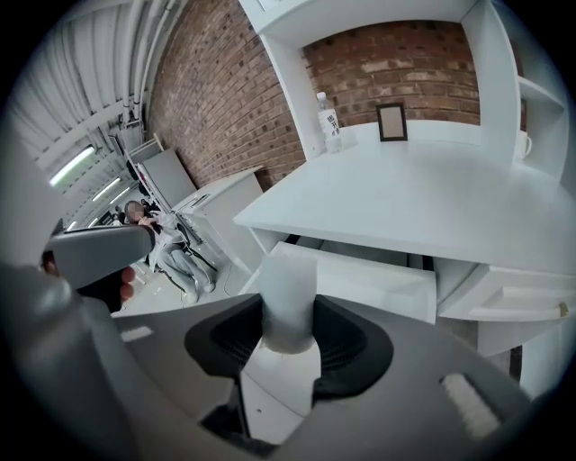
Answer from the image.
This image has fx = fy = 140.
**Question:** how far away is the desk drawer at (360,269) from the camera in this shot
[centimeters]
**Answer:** Around 22.8 cm.

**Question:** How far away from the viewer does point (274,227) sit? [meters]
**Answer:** It's roughly 0.208 m from the lens.

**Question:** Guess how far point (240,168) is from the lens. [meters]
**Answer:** Depth: 1.144 m.

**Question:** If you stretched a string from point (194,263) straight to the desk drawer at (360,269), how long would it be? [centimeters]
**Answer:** Approximately 128.3 cm.

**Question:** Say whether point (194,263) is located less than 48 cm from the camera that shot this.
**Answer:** No

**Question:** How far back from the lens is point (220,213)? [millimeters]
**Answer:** 767 mm from the camera.

